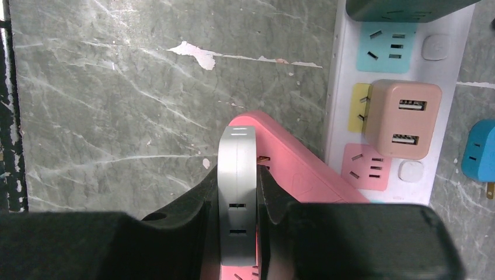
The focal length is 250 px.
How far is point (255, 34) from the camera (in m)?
0.187
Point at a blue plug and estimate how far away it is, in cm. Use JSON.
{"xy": [478, 160], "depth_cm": 21.9}
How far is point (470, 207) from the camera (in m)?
0.247
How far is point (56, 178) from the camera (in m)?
0.192
